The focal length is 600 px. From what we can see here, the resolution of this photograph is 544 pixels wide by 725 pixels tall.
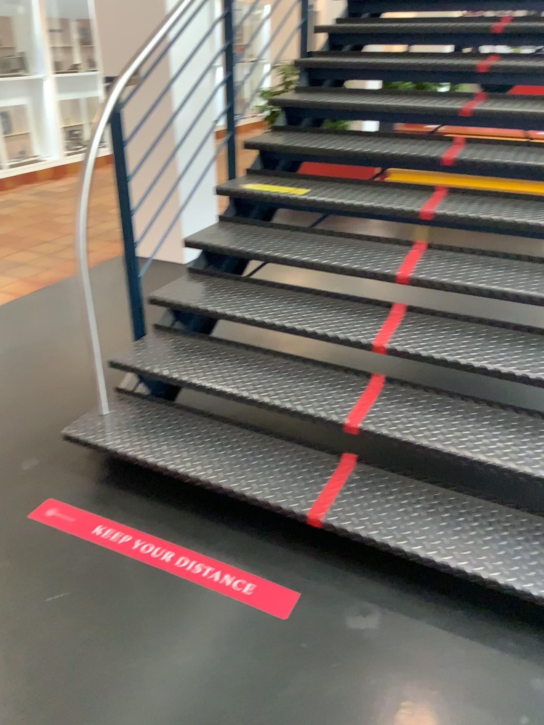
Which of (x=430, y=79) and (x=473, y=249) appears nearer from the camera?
(x=473, y=249)

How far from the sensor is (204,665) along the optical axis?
5.21 ft

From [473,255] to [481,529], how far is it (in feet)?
3.84

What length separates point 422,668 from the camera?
1.59 meters

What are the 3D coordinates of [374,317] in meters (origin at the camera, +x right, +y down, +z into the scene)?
(0.42, -0.15, 2.44)

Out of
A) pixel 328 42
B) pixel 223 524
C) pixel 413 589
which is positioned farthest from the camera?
pixel 328 42

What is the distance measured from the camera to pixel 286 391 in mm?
2197

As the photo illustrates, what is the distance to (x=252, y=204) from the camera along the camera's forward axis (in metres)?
2.92

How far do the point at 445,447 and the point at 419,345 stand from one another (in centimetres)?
44

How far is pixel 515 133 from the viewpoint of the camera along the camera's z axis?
109 inches

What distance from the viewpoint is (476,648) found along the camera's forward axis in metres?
1.64

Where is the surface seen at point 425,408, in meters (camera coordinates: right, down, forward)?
(0.54, 0.19, 2.12)

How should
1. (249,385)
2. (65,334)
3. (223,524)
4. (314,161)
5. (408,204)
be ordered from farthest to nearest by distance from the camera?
(65,334), (314,161), (408,204), (249,385), (223,524)

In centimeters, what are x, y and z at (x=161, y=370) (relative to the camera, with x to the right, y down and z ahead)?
(-43, 6, 237)

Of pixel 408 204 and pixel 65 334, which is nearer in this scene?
pixel 408 204

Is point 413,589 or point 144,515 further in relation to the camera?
point 144,515

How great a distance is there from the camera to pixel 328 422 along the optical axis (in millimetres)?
2285

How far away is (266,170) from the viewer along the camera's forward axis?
312cm

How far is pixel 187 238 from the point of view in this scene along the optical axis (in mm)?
2773

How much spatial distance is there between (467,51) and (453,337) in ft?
6.10

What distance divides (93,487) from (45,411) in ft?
2.08

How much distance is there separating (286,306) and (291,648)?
1312mm

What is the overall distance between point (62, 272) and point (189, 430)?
2664 millimetres
